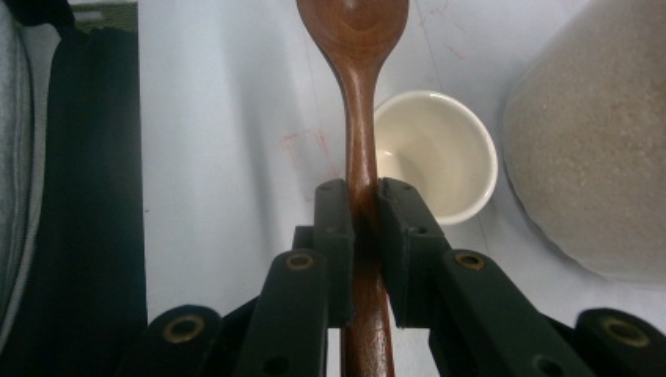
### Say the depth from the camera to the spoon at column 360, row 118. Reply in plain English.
The camera depth at the spoon at column 360, row 118 is 10.2 centimetres.

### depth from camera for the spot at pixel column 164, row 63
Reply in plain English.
From the viewpoint of this photo, the spot at pixel column 164, row 63 is 21.5 centimetres away.

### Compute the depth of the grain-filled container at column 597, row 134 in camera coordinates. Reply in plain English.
The camera is separated from the grain-filled container at column 597, row 134 by 14.8 centimetres.

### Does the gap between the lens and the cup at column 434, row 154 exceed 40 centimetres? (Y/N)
N

